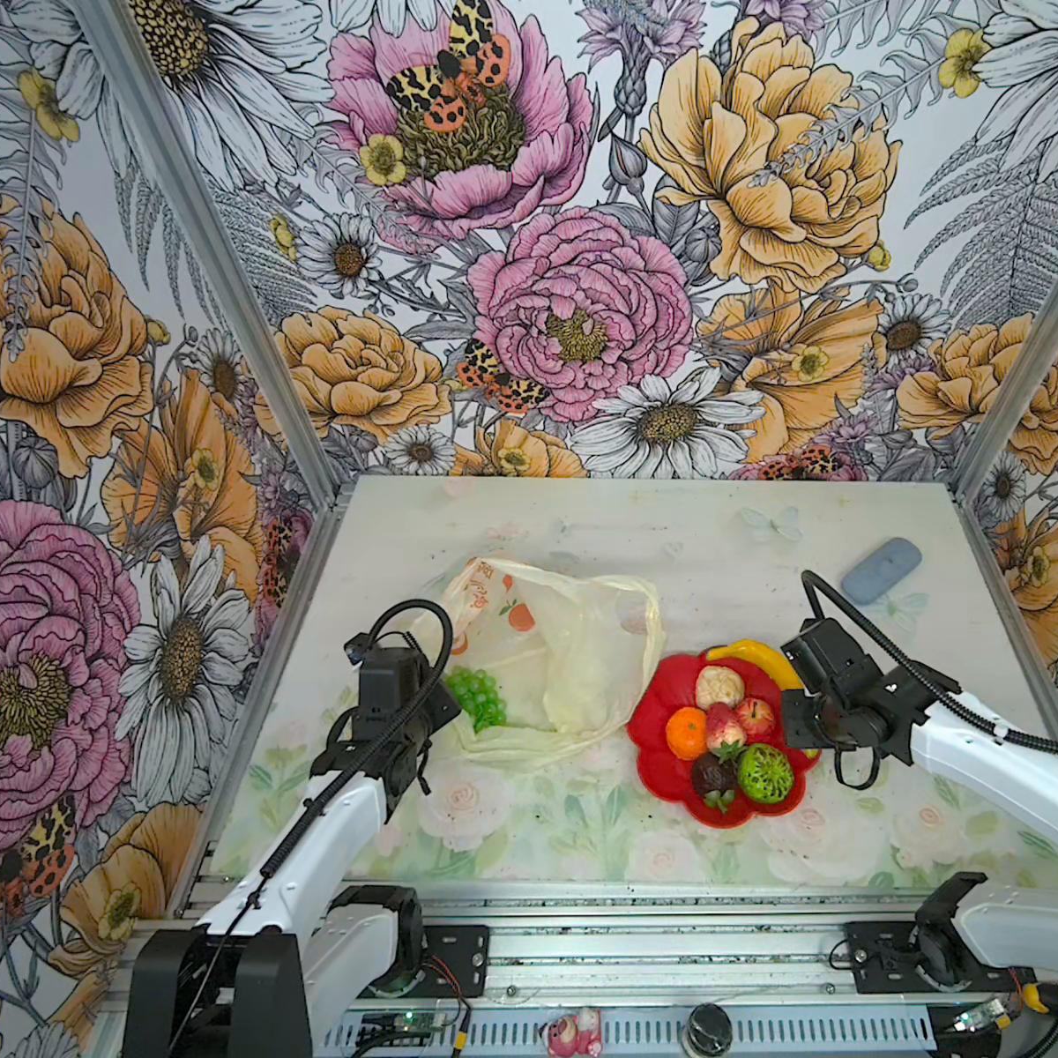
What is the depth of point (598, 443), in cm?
120.0
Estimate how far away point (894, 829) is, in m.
0.850
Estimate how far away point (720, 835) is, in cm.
85.1
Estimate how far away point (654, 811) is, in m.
0.862
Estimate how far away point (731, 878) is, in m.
0.816
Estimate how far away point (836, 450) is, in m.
1.231
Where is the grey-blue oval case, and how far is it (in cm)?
(885, 567), 108.8 cm
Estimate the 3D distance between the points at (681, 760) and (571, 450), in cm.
58.9
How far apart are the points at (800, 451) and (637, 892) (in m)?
0.791
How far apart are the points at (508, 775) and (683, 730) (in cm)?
24.2
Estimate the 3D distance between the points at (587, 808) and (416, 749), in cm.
28.8
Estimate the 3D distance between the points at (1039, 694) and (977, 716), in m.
0.573
